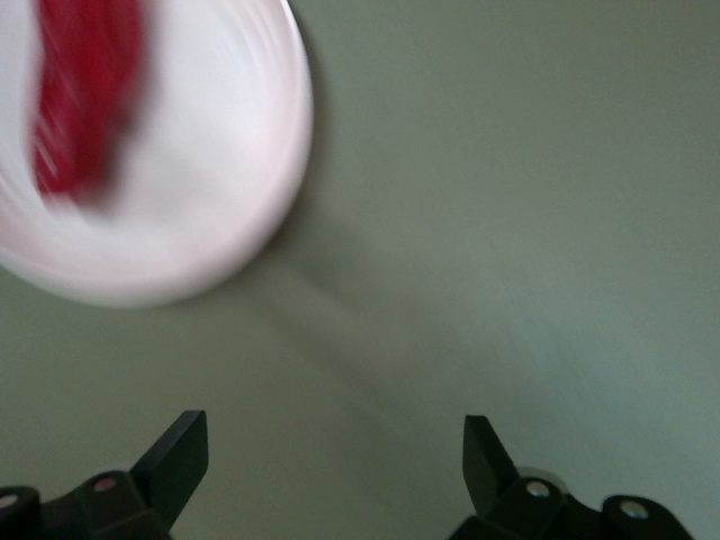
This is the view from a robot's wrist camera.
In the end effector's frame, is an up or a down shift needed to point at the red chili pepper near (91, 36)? up
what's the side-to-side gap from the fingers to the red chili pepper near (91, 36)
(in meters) 0.112 left
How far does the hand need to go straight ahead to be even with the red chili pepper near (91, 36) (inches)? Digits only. 1.8
